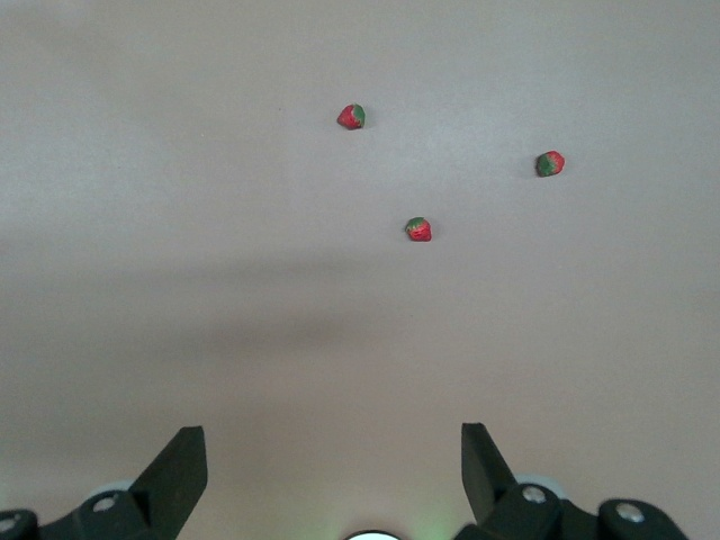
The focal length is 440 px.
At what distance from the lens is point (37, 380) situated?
27.11 inches

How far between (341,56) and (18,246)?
55.7 centimetres

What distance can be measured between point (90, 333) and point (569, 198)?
0.742 metres

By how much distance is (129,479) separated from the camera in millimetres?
714

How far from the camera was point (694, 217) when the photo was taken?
0.599 metres

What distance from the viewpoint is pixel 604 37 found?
56.6 cm

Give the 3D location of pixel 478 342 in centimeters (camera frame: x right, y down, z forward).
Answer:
(17.2, 10.5, 64.6)

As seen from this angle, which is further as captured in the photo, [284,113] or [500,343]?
[500,343]

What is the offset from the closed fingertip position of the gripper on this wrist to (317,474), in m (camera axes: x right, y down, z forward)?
(-0.062, 0.265, 0.532)

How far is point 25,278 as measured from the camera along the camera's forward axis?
660 mm

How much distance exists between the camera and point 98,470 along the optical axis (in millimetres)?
713

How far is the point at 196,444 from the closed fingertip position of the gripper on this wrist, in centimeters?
4.9

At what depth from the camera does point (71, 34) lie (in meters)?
0.598

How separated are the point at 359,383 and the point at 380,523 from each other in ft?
0.813

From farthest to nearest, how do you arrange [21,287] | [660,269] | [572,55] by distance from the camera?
[21,287] > [660,269] > [572,55]

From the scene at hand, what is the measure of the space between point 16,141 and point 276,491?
660 mm

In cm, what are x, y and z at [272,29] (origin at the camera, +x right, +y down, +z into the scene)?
(-12.2, -32.8, 58.5)

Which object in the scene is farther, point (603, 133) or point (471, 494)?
point (603, 133)

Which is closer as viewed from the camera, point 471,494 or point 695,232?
point 471,494

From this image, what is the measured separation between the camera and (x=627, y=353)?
0.638 metres

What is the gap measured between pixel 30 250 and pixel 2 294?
0.087m

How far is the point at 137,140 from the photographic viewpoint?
0.618 m

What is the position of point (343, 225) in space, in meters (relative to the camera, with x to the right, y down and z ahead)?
(-0.028, -0.066, 0.626)

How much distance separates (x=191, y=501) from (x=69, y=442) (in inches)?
29.19

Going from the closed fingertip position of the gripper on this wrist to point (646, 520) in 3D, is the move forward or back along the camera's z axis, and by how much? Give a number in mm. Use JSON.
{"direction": "back", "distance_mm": 72}

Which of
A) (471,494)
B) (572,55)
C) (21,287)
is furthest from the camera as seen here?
(21,287)

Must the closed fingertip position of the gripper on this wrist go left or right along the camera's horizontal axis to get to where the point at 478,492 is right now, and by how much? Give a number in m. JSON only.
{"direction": "right", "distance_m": 0.045}
